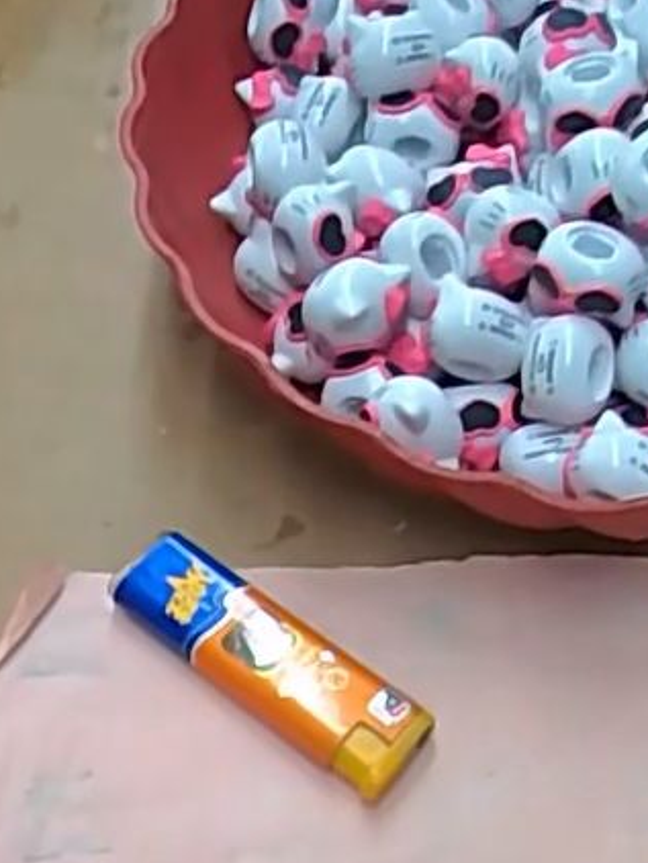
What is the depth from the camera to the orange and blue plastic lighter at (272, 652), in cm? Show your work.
Edges: (136, 559), (407, 764)
Physical size parallel to the image plane ≈ 7.7 cm
Apparent size = √((407 − 136)² + (764 − 559)²) = 340 px
Focal length ≈ 1240 px
Distance = focal length × physical size / apparent size = 1240 × 7.7 / 340 = 28.1 cm
